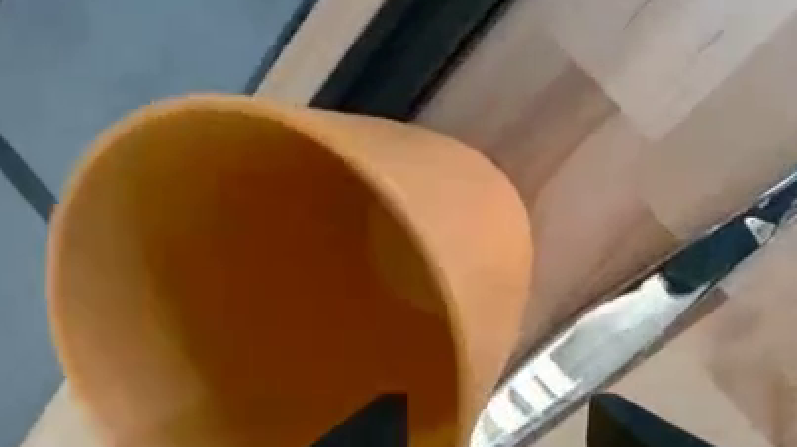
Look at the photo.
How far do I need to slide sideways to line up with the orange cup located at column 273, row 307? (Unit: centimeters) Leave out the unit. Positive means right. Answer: -5
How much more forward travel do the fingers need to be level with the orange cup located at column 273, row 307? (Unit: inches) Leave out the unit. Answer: 2
